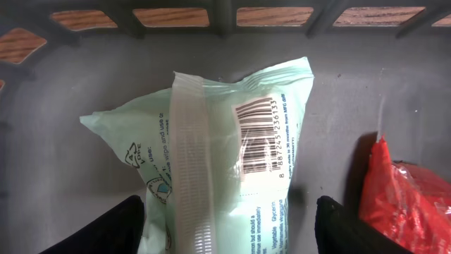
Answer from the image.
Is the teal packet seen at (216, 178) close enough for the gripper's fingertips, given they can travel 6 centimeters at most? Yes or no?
yes
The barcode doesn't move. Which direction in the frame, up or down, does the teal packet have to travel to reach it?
up
